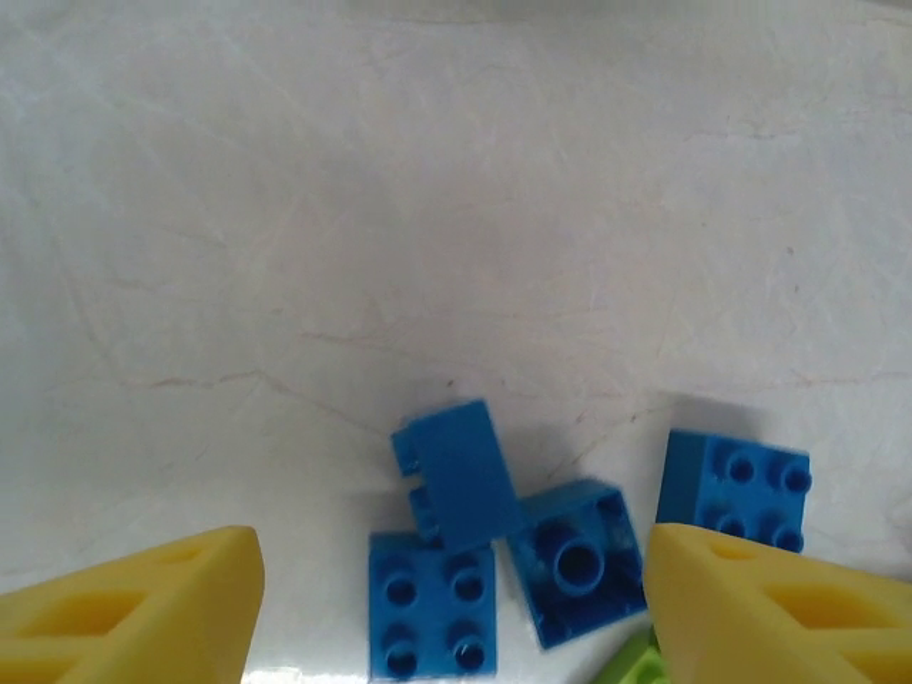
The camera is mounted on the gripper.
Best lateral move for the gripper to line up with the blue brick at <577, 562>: right.
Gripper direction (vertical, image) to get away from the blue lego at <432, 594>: up.
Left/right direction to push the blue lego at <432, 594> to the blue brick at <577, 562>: right.
